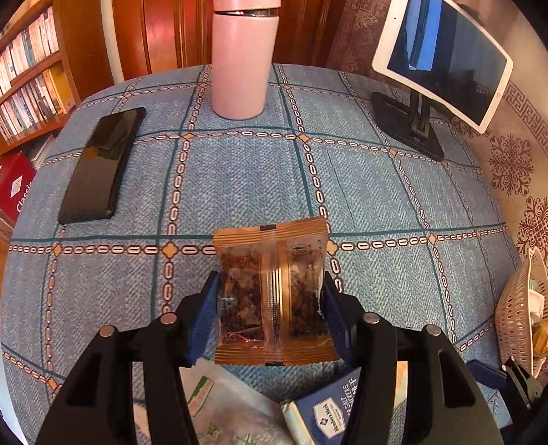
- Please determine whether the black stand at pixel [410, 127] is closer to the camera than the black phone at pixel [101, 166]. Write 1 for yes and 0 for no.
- 0
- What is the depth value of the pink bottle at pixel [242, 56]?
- Along the camera's viewing axis, the pink bottle at pixel [242, 56] is 16.4 cm out.
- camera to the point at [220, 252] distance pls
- The point at [220, 252] appears at a camera distance of 11.8 cm.
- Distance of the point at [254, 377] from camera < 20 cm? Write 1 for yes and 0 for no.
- 1
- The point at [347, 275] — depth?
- The camera is separated from the point at [347, 275] by 16.1 cm.
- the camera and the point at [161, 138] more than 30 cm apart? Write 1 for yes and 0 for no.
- 0
